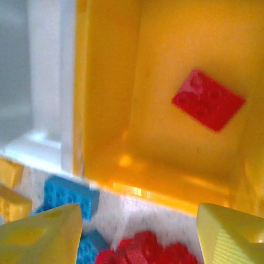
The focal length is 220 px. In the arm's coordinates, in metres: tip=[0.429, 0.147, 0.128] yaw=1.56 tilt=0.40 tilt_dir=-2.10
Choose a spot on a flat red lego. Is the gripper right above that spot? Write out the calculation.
Flat red lego: pixel (209, 100)
Going straight down, the gripper lands at: (181, 141)
Error right in the image ≈ 0.022 m
Error up in the image ≈ 0.040 m
Image right, in the arm's axes = (cos(yaw), sin(yaw)) = (cos(1.56), sin(1.56)) = (0.011, 1.000)
Image up, in the arm's axes = (-sin(yaw), cos(yaw)) = (-1.000, 0.011)
Move = error right · image right + error up · image up = 0.022 · (0.011, 1.000) + 0.040 · (-1.000, 0.011) = (-0.040, 0.022) m
New position = tip + move = (0.429, 0.147) + (-0.040, 0.022) = (0.389, 0.169) m
Distance to move = √((-0.040)² + 0.022²) = 0.046 m
Lined up (within 0.02 m)? 0.046 ≥ 0.02, so no
